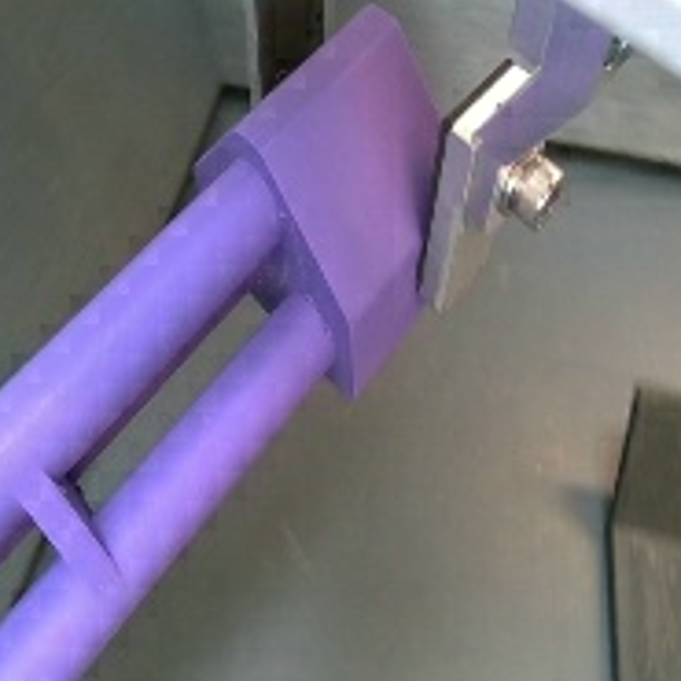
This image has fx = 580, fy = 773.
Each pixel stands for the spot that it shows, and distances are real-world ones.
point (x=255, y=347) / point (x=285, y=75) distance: 6.3 centimeters.
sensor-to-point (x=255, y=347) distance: 13.3 centimeters.
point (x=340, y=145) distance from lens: 12.8 centimeters.
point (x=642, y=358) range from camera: 25.4 centimeters.
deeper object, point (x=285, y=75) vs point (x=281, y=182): Point (x=285, y=75).
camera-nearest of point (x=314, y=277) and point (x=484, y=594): Point (x=314, y=277).
